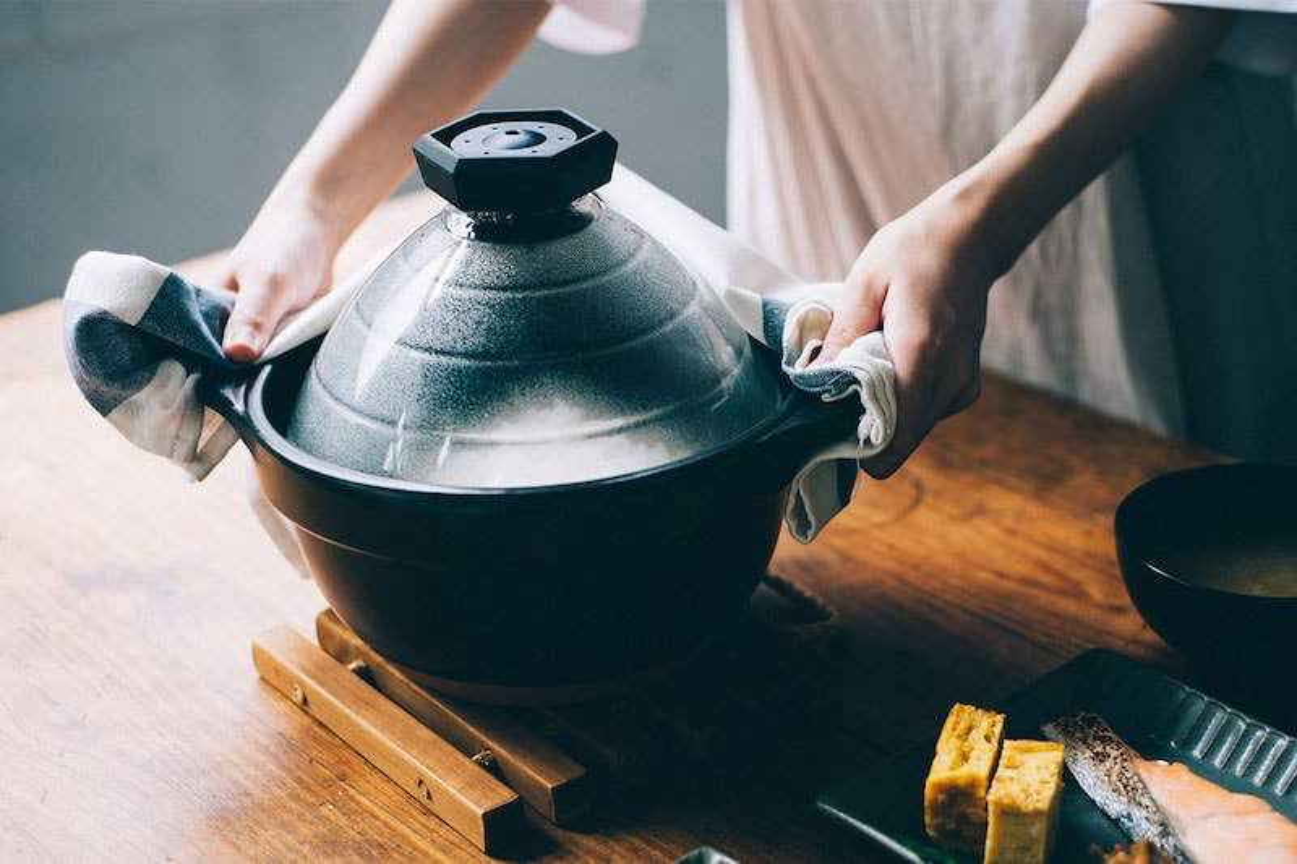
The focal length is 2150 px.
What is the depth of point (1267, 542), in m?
1.029
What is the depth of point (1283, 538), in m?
1.030
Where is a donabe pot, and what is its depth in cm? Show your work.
Pixel: (530, 432)
Edge pixels: (458, 125), (594, 689)
Span in the image = sqrt((594 - 458)^2 + (689 - 125)^2) = 580 px
Actual span ≈ 24.4 cm
Depth = focal length * actual span / span in the image = 2150 * 24.4 / 580 = 90.4 cm
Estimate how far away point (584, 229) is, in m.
0.935
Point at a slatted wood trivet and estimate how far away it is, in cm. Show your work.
Pixel: (569, 736)
Edge pixels: (282, 692), (837, 692)
Span in the image = 837 - 282 = 555 px
Actual span ≈ 25.1 cm
Depth = focal length * actual span / span in the image = 2150 * 25.1 / 555 = 97.2 cm
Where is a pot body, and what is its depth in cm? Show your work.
Pixel: (530, 556)
Edge pixels: (302, 547), (764, 566)
Span in the image = sqrt((764 - 302)^2 + (566 - 547)^2) = 462 px
Actual span ≈ 19.2 cm
Depth = focal length * actual span / span in the image = 2150 * 19.2 / 462 = 89.4 cm
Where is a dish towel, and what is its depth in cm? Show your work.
Pixel: (187, 328)
Edge pixels: (64, 341), (881, 347)
Span in the image = sqrt((881 - 64)^2 + (347 - 341)^2) = 817 px
Actual span ≈ 37.1 cm
Depth = focal length * actual span / span in the image = 2150 * 37.1 / 817 = 97.6 cm
